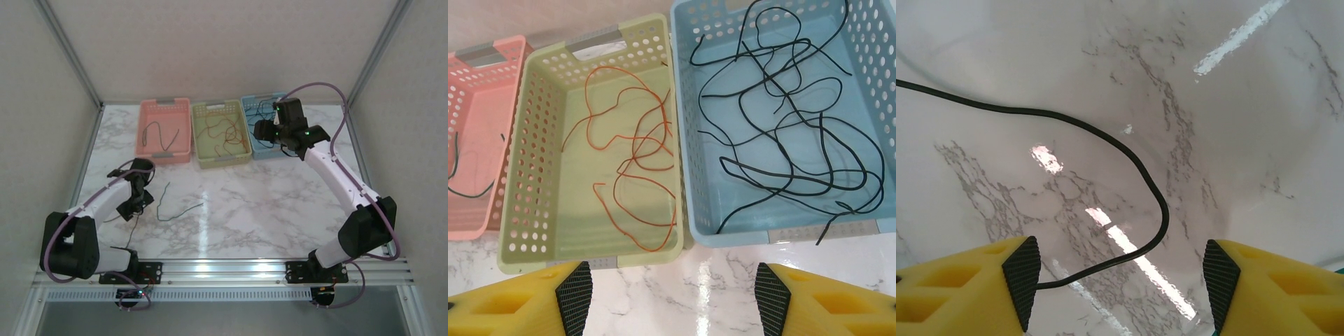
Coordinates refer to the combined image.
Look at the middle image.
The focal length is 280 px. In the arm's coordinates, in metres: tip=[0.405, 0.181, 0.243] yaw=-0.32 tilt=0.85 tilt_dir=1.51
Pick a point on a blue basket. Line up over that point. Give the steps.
Blue basket: at (690, 161)
Where the gripper would land: (734, 275)
Offset right in the picture ≈ -0.029 m
Offset up in the picture ≈ 0.105 m
Picture right, in the arm's axes = (cos(yaw), sin(yaw)) = (cos(-0.32), sin(-0.32)) = (0.949, -0.315)
Picture up, in the arm's axes = (-sin(yaw), cos(yaw)) = (0.315, 0.949)
Move = offset right · picture right + offset up · picture up = -0.029 · (0.949, -0.315) + 0.105 · (0.315, 0.949) = (0.006, 0.109) m
New position = tip + move = (0.405, 0.181) + (0.006, 0.109) = (0.411, 0.290) m
Length of the move = √(0.006² + 0.109²) = 0.109 m
Lined up already (within 0.02 m)? 0.109 ≥ 0.02, so no
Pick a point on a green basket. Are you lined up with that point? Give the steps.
Green basket: at (535, 161)
Where the gripper would land: (734, 275)
Offset right in the picture ≈ -0.246 m
Offset up in the picture ≈ 0.141 m
Picture right, in the arm's axes = (cos(yaw), sin(yaw)) = (cos(-0.32), sin(-0.32)) = (0.949, -0.315)
Picture up, in the arm's axes = (-sin(yaw), cos(yaw)) = (0.315, 0.949)
Move = offset right · picture right + offset up · picture up = -0.246 · (0.949, -0.315) + 0.141 · (0.315, 0.949) = (-0.189, 0.211) m
New position = tip + move = (0.405, 0.181) + (-0.189, 0.211) = (0.216, 0.392) m
Length of the move = √((-0.189)² + 0.211²) = 0.283 m
Lined up (within 0.02 m)? 0.283 ≥ 0.02, so no
